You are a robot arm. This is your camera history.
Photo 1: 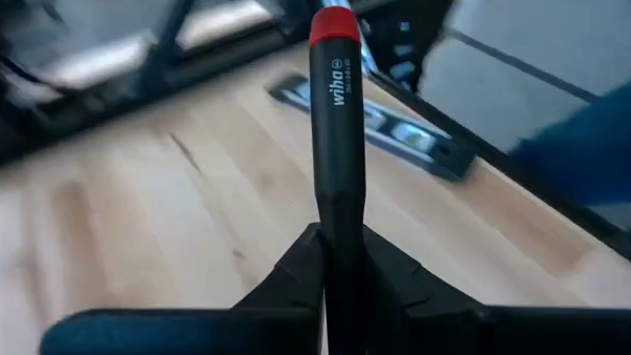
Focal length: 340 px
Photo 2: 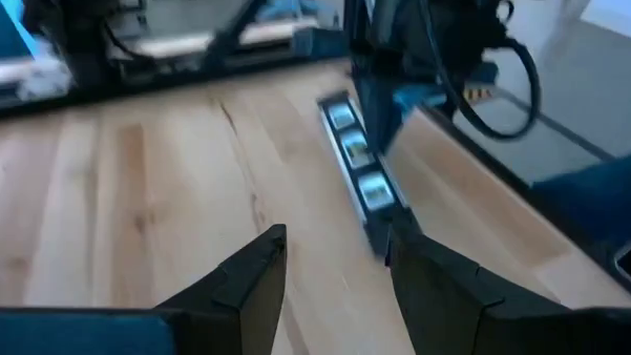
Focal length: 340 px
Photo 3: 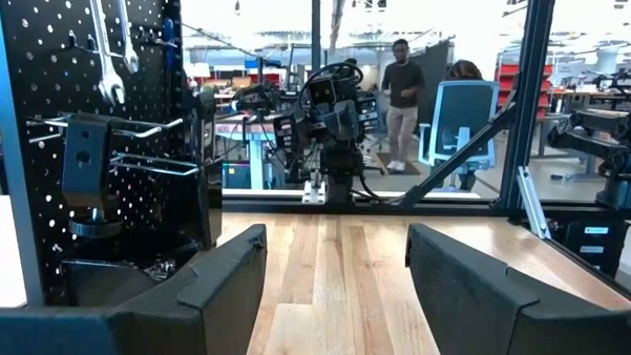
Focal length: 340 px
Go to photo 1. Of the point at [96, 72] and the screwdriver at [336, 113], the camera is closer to the screwdriver at [336, 113].
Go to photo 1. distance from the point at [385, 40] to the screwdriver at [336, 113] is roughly 489 mm
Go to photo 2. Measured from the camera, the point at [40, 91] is 401 mm away.
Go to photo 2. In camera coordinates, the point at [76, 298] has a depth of 237 mm.
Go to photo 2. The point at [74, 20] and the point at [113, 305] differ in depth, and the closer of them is the point at [113, 305].
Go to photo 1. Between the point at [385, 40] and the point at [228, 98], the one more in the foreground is the point at [228, 98].
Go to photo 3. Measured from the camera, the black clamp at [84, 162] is 242 mm away.
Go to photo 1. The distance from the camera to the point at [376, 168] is 310 mm.
